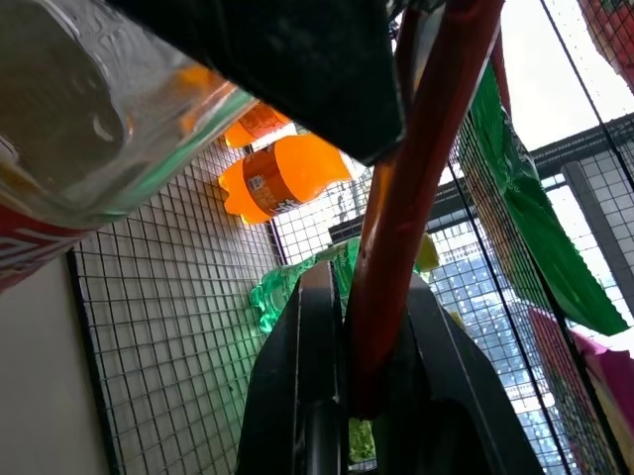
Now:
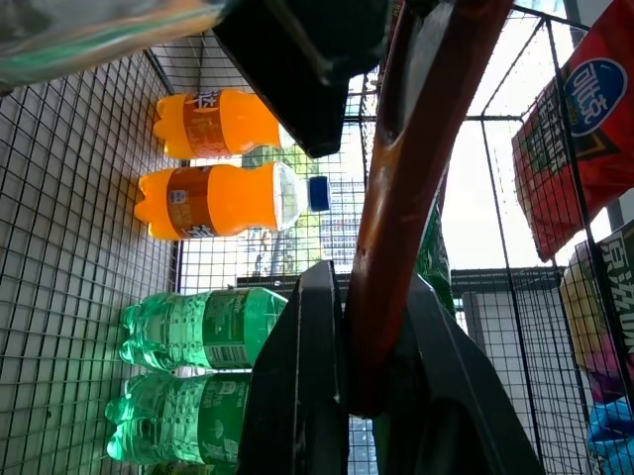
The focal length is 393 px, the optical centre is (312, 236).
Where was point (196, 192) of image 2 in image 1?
[270, 173]
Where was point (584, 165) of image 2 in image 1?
out of view
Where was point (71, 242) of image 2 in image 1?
[192, 255]
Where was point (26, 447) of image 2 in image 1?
[226, 415]
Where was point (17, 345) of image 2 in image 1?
[190, 346]
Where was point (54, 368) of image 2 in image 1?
[220, 354]
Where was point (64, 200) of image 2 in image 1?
[173, 223]
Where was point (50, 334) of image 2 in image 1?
[207, 331]
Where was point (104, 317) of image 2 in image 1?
[238, 304]
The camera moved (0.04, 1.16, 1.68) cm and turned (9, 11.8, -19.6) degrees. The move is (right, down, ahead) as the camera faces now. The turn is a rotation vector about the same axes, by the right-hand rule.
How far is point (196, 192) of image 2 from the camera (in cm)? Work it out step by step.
In image 1: (270, 173)
Lens distortion: small
Corrected for the turn = (270, 173) rotated by (-9, -11.8, 19.6) degrees = (202, 208)
Disparity in y = 208 - 192 = 16 px
Pixels from centre = 208 - 236 = -28 px
Depth = (focal length × move down - pixels from centre × move ahead) / disparity = (393 × 1.16 - (-28) × 1.68) / 16 = (455.88 - (-47.04)) / 16 = 502.92 / 16 = 31.4 cm
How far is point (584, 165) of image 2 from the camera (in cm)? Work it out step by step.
In image 1: out of view, so can't triangulate
Estimated depth ≈ 27.7 cm
